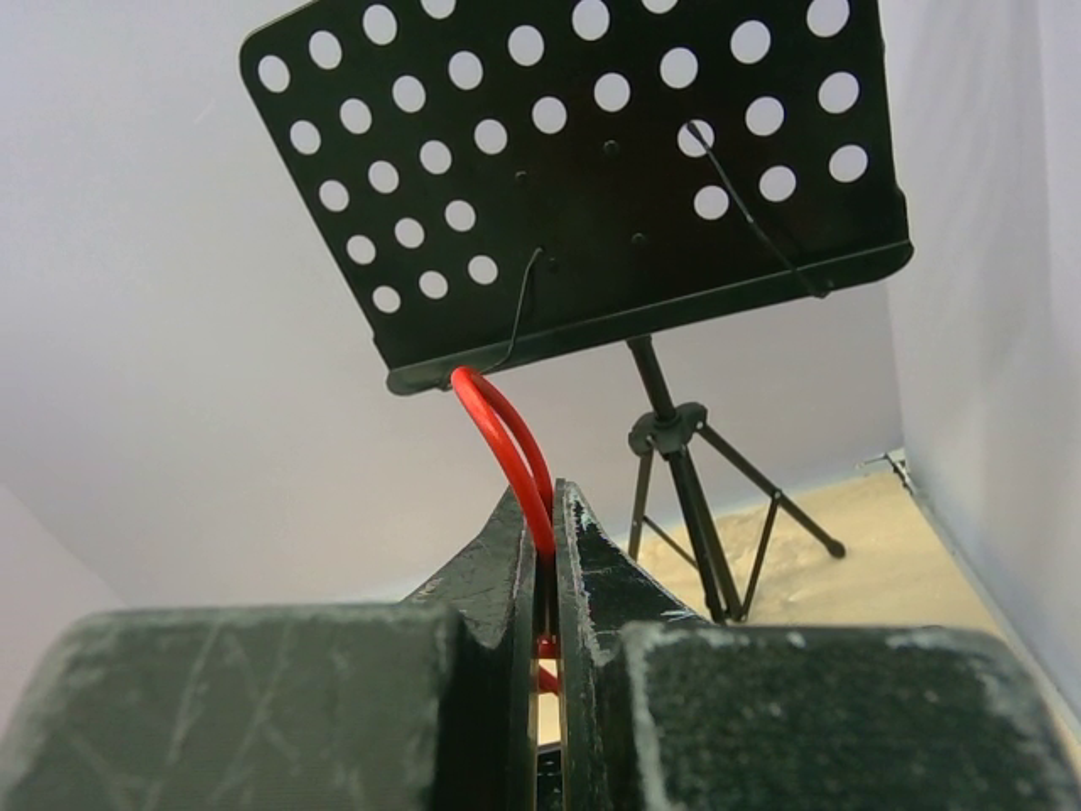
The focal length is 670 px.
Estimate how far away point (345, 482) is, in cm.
92.6
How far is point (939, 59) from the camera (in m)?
0.501
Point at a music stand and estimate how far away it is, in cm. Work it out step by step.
Pixel: (534, 181)
Opposite edges: (315, 220), (906, 220)
Apparent size = 906 - 315 = 591 px
True size ≈ 41.3 cm
Depth = focal length × true size / apparent size = 670 × 41.3 / 591 = 46.8 cm
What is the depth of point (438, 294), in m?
0.516
